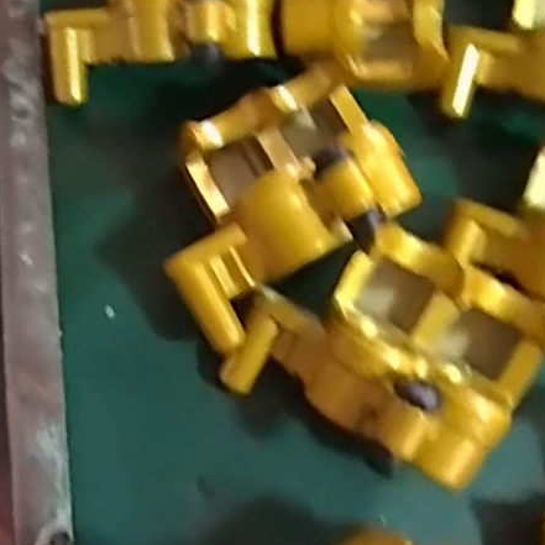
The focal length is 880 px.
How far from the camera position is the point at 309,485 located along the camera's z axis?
327mm

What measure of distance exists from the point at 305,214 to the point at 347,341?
0.149 feet

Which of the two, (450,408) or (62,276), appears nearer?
(450,408)

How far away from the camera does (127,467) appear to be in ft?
1.044

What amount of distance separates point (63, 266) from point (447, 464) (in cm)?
15.5

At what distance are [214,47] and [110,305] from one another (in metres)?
0.106

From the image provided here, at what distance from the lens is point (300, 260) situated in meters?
0.308

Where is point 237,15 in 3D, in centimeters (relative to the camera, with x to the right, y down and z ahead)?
(-1.4, -10.1, 33.6)

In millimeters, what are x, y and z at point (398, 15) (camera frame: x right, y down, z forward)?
(54, -109, 367)

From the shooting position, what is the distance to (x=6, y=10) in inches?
14.30

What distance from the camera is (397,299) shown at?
1.104 ft

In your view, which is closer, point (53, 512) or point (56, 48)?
point (53, 512)

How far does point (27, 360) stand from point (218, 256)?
8.2 cm

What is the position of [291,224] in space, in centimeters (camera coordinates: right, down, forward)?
(0.6, -1.7, 30.2)

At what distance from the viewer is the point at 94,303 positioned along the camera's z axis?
332 millimetres

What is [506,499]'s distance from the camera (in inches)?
13.02

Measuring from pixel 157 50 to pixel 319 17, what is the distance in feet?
0.213

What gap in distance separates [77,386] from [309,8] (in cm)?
16.9

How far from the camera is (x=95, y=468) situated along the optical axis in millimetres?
317

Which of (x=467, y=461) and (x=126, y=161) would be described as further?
(x=126, y=161)

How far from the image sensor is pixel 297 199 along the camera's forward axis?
29.9 centimetres
